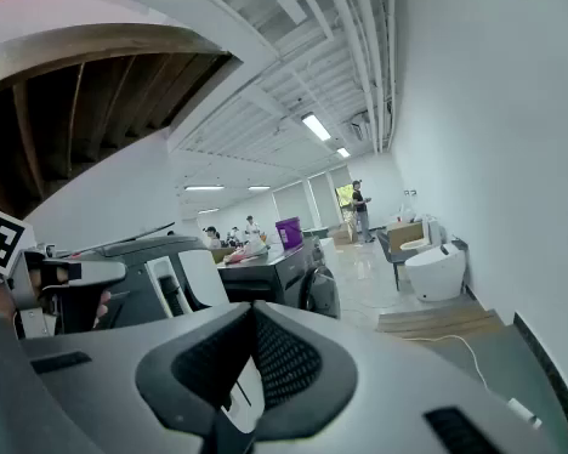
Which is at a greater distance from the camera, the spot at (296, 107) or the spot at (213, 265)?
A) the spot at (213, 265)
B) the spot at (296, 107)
B) the spot at (296, 107)
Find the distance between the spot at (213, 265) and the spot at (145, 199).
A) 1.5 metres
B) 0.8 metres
A) 1.5 metres
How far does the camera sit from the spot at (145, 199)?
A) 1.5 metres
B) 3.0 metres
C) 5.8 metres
A) 1.5 metres
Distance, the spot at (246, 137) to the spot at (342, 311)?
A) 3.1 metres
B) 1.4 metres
A) 3.1 metres
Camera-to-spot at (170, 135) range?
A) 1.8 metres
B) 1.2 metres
A) 1.8 metres
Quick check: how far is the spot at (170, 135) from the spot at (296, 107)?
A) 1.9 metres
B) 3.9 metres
A) 1.9 metres
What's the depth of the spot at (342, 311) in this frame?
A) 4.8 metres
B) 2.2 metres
B) 2.2 metres
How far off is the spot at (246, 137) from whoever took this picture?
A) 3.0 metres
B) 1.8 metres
A) 3.0 metres
